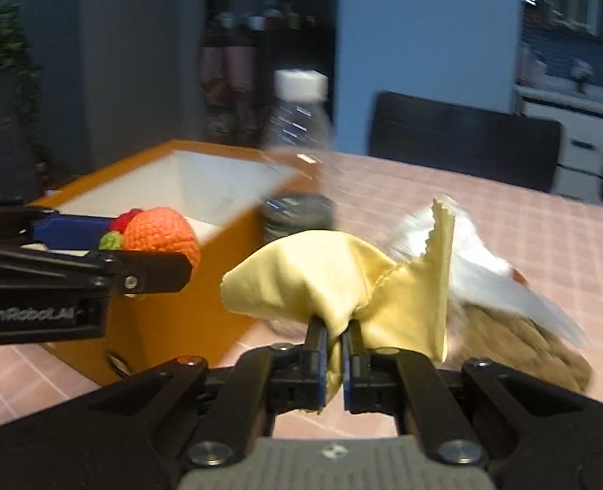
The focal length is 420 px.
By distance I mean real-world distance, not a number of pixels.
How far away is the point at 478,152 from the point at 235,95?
240.6 centimetres

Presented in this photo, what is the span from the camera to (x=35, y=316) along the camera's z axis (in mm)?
113

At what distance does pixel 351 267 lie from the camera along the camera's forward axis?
0.471ft

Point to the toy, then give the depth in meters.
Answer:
[161, 231], 0.192 meters

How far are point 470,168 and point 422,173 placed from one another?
12.5cm

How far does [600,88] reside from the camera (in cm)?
187.6

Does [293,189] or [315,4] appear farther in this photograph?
[315,4]

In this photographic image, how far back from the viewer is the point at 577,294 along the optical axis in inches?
16.50

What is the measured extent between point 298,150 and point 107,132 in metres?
2.27

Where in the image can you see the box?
(172,300)

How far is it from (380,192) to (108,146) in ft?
6.73

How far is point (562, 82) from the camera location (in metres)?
1.98

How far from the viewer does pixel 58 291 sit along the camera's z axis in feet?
0.39

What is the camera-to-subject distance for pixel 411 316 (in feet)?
0.42

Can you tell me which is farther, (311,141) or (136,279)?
(311,141)

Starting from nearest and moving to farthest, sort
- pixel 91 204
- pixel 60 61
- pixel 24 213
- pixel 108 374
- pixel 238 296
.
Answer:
pixel 238 296
pixel 24 213
pixel 108 374
pixel 91 204
pixel 60 61

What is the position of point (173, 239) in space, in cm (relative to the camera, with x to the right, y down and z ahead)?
(-6.0, -0.2, 19.3)

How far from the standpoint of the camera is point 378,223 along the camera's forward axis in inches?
23.08

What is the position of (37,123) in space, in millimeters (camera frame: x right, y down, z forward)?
(-1148, -502, 1520)

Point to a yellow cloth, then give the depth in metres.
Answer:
[343,277], 0.138 metres
